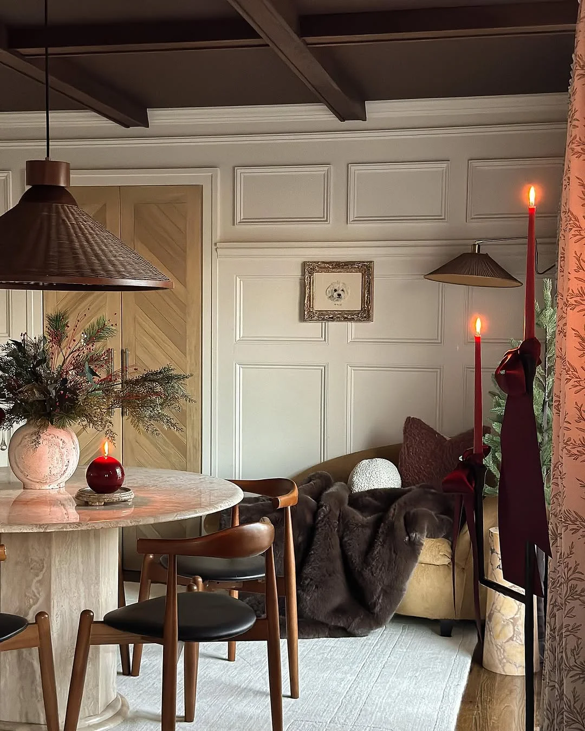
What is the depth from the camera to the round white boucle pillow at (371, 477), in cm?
444.9
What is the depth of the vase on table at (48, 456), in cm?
287.9
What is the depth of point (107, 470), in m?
2.715
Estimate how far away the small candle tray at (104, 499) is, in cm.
268.6
